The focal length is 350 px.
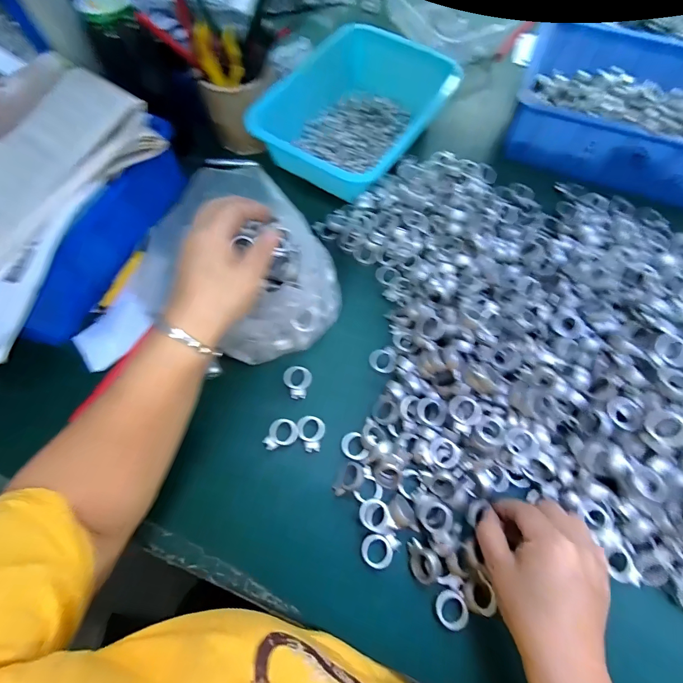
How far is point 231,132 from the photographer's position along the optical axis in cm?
48.0

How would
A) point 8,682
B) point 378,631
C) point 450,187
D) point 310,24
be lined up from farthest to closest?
point 310,24
point 450,187
point 378,631
point 8,682

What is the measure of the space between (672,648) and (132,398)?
19.53 inches

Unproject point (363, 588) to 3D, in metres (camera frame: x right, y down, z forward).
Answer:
(0.020, 0.220, 0.311)

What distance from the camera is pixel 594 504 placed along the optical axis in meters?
0.311

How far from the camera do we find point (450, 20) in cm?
58.7

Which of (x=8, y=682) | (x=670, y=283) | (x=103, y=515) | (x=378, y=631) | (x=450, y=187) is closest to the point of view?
(x=8, y=682)

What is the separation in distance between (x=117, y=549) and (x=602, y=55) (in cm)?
85.4

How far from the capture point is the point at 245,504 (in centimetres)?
34.7

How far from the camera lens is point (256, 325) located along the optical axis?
1.116ft

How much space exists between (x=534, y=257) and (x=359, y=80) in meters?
0.392

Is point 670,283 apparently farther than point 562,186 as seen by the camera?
No

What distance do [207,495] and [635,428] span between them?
40.0 cm

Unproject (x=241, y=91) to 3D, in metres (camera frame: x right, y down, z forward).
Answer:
(-0.126, -0.314, 0.440)

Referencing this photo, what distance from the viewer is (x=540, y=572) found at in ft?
0.792

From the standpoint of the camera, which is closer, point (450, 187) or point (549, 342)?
point (549, 342)

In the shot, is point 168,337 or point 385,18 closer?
point 168,337

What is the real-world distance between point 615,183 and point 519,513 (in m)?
0.463

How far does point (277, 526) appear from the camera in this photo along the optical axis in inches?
13.48

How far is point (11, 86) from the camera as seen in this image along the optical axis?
0.383 m

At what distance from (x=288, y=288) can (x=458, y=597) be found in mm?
314

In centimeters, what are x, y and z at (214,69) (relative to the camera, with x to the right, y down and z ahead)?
(-14.9, -31.9, 41.0)

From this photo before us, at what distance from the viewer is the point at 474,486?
0.324 metres
